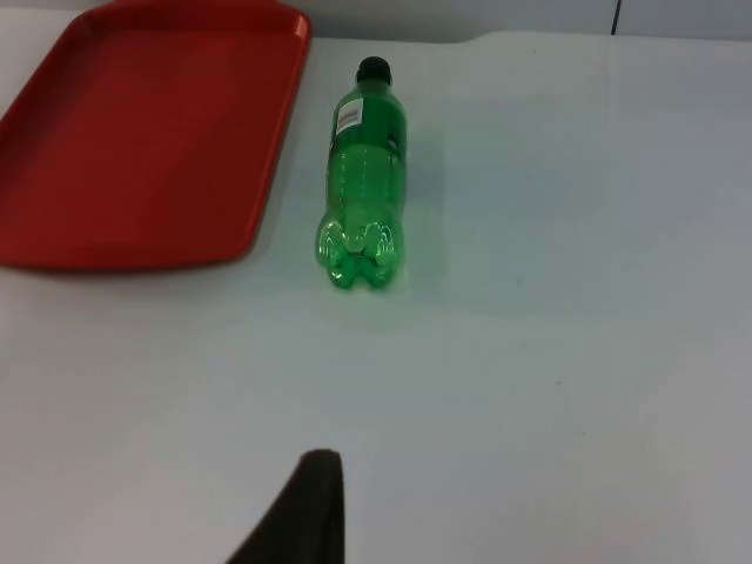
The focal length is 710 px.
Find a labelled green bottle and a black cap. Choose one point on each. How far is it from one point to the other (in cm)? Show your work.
Labelled green bottle: at (358, 237), depth ≈ 48.0 cm
Black cap: at (374, 69), depth ≈ 61.3 cm
Offset in the image plane ≈ 15.6 cm
Depth offset = 61.3 − 48.0 = 13.3 cm
Straight-line distance = √(offset in the image plane² + depth offset²) = √(15.6² + 13.3²) = 20.5 cm
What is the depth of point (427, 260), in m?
0.526
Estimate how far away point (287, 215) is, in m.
0.565
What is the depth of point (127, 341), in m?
0.494
